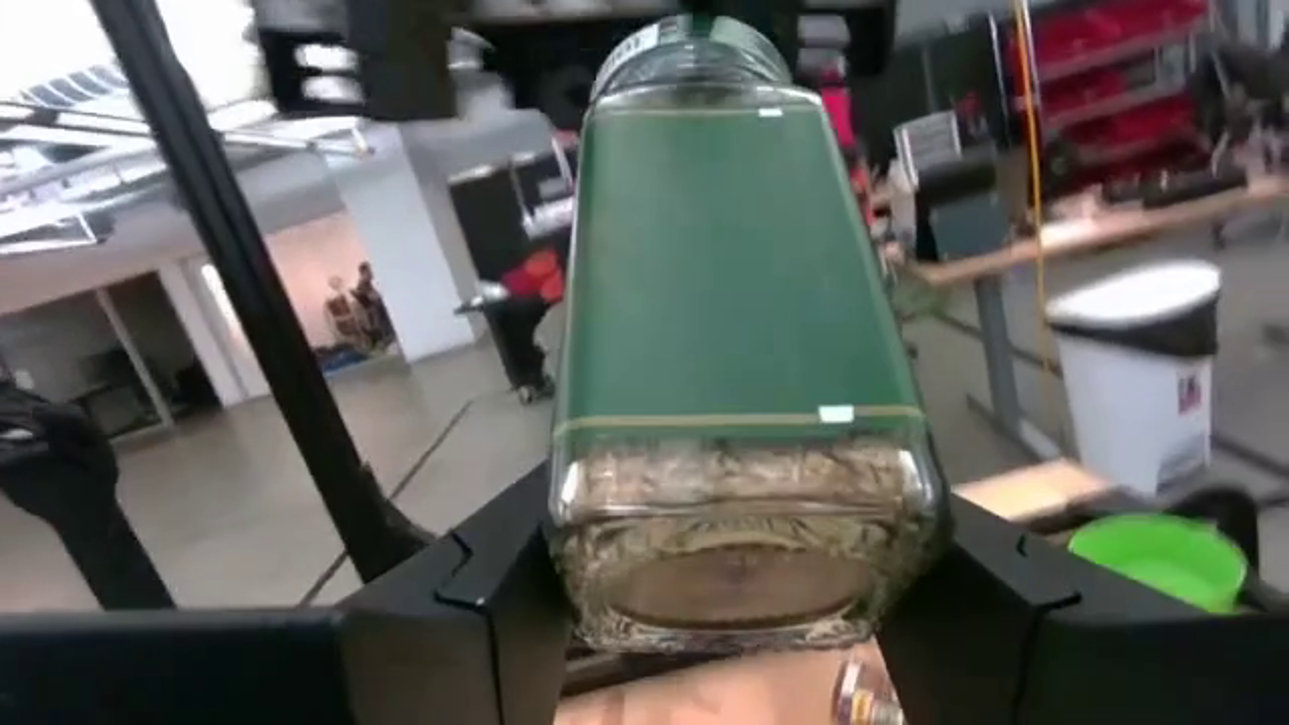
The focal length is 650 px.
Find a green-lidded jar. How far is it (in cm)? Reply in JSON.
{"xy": [750, 510], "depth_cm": 6.7}
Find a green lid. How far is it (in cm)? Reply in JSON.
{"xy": [1171, 552], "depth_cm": 57.0}
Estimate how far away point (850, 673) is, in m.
0.55
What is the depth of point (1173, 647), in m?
0.04
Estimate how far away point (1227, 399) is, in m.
2.26
